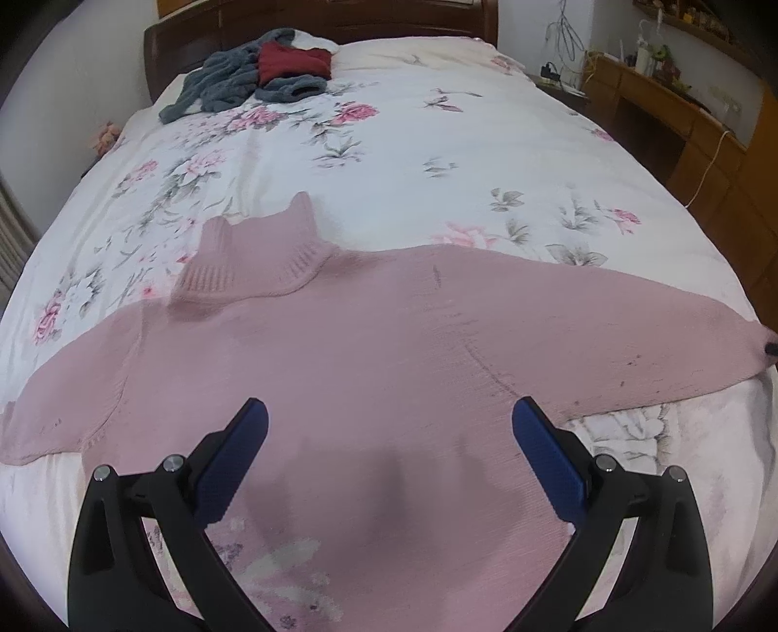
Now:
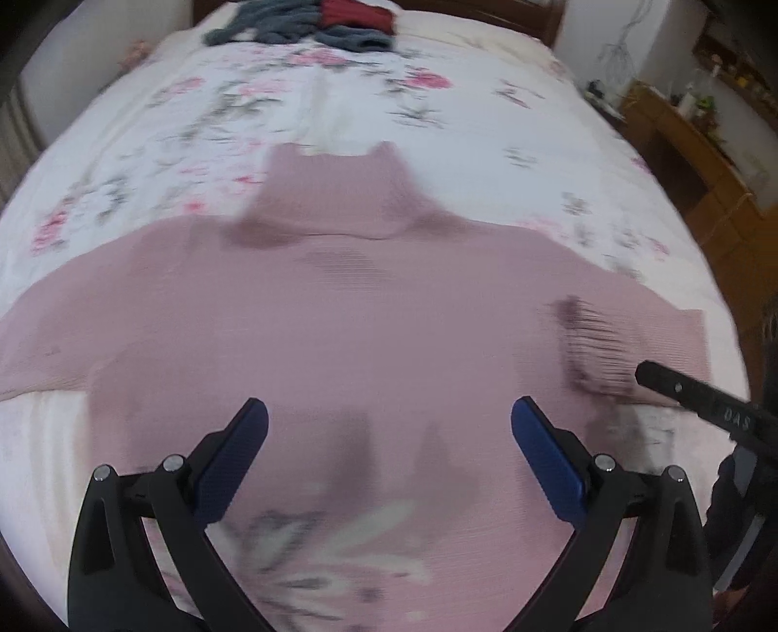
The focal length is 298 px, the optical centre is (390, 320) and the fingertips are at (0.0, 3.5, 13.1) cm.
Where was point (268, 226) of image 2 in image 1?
[193, 302]
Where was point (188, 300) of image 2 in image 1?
[144, 373]
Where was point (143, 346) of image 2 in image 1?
[119, 413]
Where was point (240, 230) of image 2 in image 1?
[174, 309]
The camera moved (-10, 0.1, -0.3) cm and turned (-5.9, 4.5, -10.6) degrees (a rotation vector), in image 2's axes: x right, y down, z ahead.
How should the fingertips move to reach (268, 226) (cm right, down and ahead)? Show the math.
Match in image 1: (193, 302)
Lens distortion: too large to triangulate
Estimated depth: about 23.0 cm
Right of the camera: about -10.4 cm
Down from the camera: about -8.0 cm
Offset = (right, down, depth) - fingertips = (-10.4, -8.0, 23.0) - (0.0, 3.5, 13.1) = (-10.4, -11.5, 9.9) cm
If I closed now, would that point be between the fingertips? no
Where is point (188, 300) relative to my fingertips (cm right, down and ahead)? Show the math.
Match in image 1: (144, 373)
Lens distortion: too large to triangulate
Estimated depth: about 20.2 cm
Right of the camera: about -16.4 cm
Down from the camera: about -1.6 cm
Offset = (right, down, depth) - fingertips = (-16.4, -1.6, 20.2) - (0.0, 3.5, 13.1) = (-16.4, -5.1, 7.1) cm
If I closed now, would that point be between the fingertips? no
